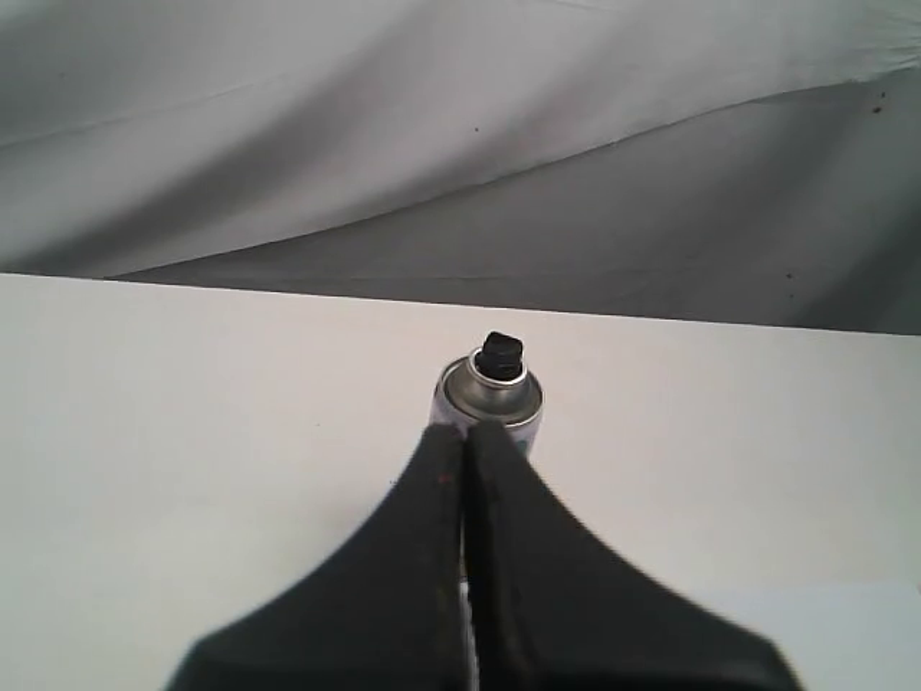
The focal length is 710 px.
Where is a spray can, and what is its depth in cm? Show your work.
Pixel: (487, 385)
Edges: (444, 370), (542, 404)
Size in the image = √((542 − 444)² + (404 − 370)²) = 104 px
Real size ≈ 5.5 cm
Depth = focal length × real size / size in the image = 710 × 5.5 / 104 = 37.5 cm
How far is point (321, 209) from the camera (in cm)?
84.7
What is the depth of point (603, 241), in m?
0.99
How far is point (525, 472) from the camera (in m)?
0.10
